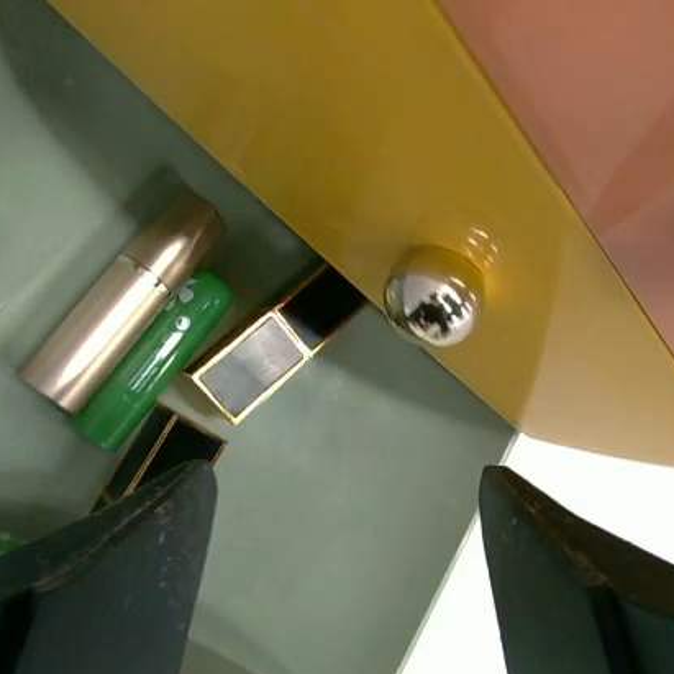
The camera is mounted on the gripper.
Question: If the image were spun half a turn in its own plane, would the glossy green tube at pixel (159, 363) lie to the right or left of the gold-edged black square tube at pixel (264, 355)?
Answer: Right

Question: If an outpainting tool extended the scene outward past the gold-edged black square tube at pixel (264, 355), away from the smooth rose-gold tube at pixel (123, 305), which border would grow, right or left?
Answer: Right

